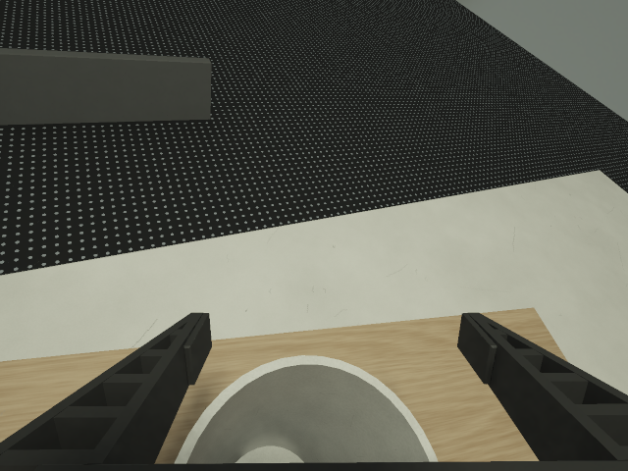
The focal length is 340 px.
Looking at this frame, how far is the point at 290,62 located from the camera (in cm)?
242.3

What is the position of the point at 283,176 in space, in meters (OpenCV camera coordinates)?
(-0.151, -0.290, 1.656)

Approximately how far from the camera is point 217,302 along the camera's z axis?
8.86 inches

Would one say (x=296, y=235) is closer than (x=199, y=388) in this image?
No

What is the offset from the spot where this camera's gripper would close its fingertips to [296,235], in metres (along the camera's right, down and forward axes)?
(-0.022, -0.033, 0.159)

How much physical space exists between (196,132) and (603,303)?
1723 mm

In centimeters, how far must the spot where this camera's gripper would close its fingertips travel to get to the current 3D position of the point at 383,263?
17.1

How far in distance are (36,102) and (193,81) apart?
637 mm

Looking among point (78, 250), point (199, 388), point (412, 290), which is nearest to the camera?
point (199, 388)

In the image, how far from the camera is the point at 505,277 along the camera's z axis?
0.308 meters

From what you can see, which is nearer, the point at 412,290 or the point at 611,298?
the point at 412,290

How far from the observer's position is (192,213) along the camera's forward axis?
1382 millimetres

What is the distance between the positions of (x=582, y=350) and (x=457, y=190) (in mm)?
1811

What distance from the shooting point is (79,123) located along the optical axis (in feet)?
5.047

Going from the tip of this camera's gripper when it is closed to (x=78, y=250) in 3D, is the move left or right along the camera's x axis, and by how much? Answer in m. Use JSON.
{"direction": "left", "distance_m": 0.818}

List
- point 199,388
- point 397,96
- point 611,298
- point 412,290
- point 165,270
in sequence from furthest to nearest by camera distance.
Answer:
point 397,96, point 611,298, point 412,290, point 165,270, point 199,388

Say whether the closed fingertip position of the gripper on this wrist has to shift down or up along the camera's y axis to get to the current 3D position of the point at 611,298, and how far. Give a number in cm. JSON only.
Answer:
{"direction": "down", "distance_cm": 2.8}

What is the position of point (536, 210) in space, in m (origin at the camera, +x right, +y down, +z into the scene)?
(0.255, -0.029, 0.389)

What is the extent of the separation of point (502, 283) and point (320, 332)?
0.595 ft

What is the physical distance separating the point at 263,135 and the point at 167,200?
666 mm

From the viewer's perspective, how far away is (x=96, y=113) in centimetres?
153.0

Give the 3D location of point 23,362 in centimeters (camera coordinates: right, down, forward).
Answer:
(-15.3, 6.7, 17.8)

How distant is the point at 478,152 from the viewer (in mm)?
2285

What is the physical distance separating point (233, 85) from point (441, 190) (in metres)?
1.377

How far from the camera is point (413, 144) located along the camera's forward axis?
84.27 inches

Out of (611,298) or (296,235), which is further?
(611,298)

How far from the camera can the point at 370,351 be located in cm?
23.0
